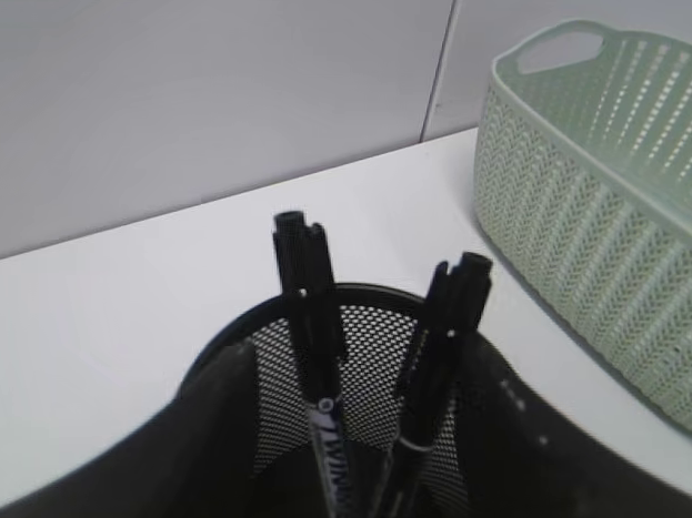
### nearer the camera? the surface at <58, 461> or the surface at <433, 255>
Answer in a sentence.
The surface at <58, 461> is closer.

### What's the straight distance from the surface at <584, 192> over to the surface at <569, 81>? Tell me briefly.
Somewhere around 0.127 meters.

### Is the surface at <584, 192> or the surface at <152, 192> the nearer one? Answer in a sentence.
The closer one is the surface at <584, 192>.

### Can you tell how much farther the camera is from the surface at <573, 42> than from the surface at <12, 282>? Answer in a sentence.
That's about 0.068 meters.

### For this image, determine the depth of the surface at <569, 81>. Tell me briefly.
Somewhere near 0.314 meters.

